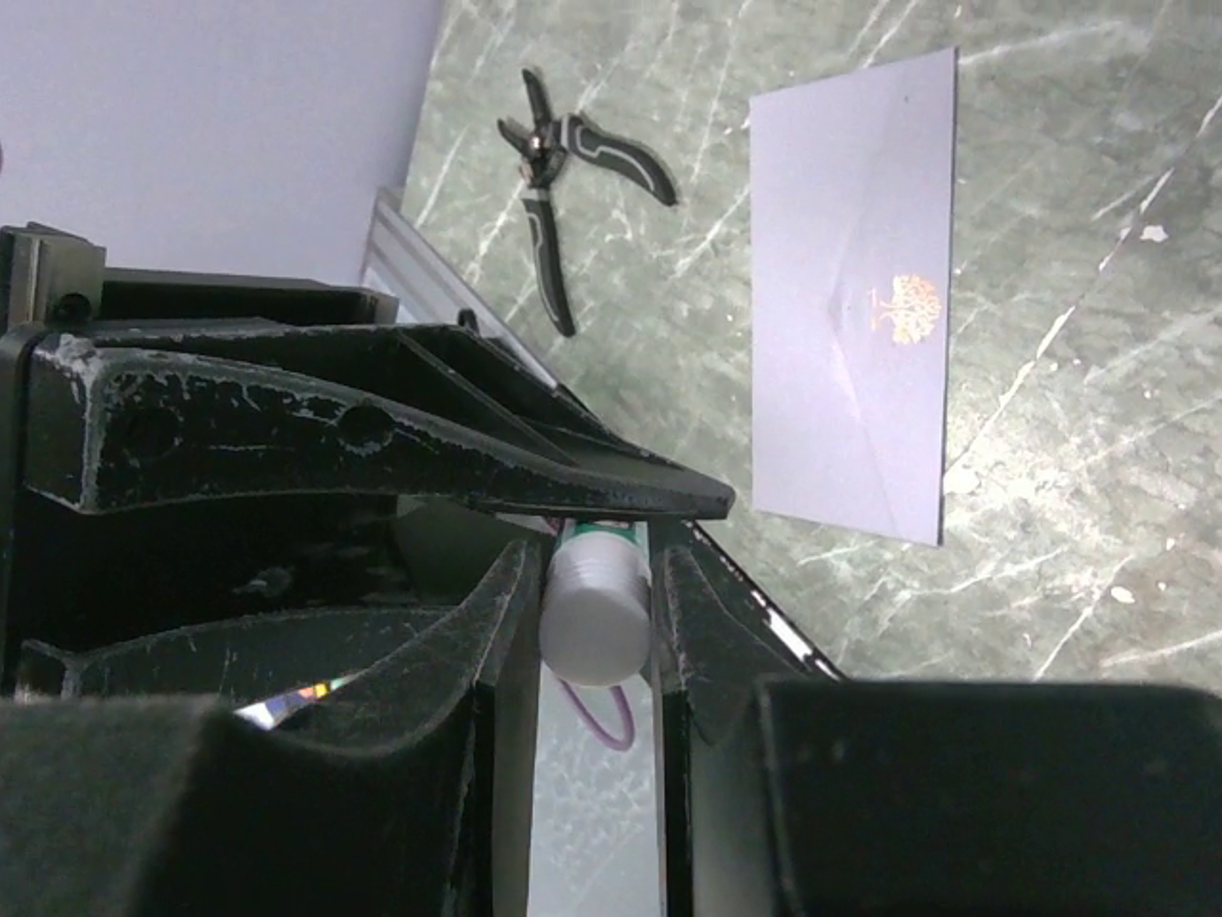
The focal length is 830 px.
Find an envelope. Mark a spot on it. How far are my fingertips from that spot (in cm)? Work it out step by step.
Where the fingertips would meet: at (609, 559), depth ≈ 14.9 cm
Envelope: at (848, 132), depth ≈ 39.0 cm
Forward = object depth - fingertip depth = 39.0 - 14.9 = 24.1 cm
Right of the fingertips ≈ 10.4 cm
Down from the fingertips ≈ -17.1 cm
Straight-line distance = sqrt(forward^2 + right^2 + down^2) = sqrt(24.1^2 + 10.4^2 + (-17.1)^2) = 31.3 cm
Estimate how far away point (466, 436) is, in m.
0.148
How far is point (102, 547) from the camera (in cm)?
12.3
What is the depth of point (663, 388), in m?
0.506
